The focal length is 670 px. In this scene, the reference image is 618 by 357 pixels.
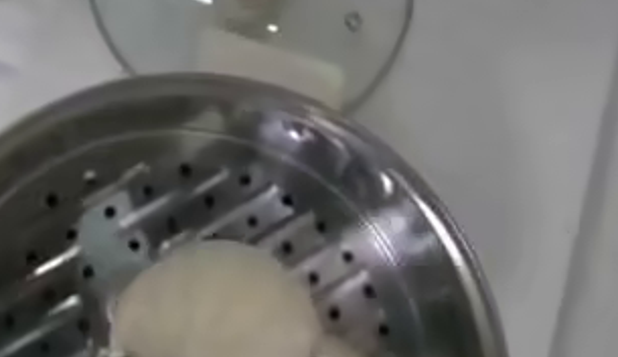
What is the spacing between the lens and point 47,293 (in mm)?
340

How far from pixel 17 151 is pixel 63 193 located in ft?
0.201

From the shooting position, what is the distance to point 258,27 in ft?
1.878

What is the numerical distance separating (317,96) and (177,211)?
10.1 cm

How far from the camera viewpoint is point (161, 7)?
1.804 ft

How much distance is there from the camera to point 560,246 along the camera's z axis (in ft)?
1.996

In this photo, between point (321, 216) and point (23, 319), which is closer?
point (23, 319)

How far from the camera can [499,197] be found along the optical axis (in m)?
0.602

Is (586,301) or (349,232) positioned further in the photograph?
(586,301)

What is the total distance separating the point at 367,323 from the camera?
15.14 inches

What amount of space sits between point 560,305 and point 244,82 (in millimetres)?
387

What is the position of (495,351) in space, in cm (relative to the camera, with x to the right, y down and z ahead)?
(8.6, 8.2, 32.9)

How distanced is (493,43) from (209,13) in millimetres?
257

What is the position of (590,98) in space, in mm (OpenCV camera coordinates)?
(247, -70, 653)

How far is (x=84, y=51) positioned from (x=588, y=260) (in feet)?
1.498

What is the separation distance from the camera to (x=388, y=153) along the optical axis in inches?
13.40

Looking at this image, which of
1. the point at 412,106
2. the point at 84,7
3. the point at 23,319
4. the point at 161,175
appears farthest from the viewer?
the point at 412,106

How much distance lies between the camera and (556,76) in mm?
648

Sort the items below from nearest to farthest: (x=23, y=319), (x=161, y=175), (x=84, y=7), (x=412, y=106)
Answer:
1. (x=23, y=319)
2. (x=161, y=175)
3. (x=84, y=7)
4. (x=412, y=106)

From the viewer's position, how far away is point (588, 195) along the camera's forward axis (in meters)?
0.628

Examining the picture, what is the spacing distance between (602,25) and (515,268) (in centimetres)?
25.1

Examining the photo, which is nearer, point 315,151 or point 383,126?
point 315,151

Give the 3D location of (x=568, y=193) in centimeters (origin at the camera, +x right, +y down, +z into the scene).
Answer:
(22.0, 1.5, 62.3)
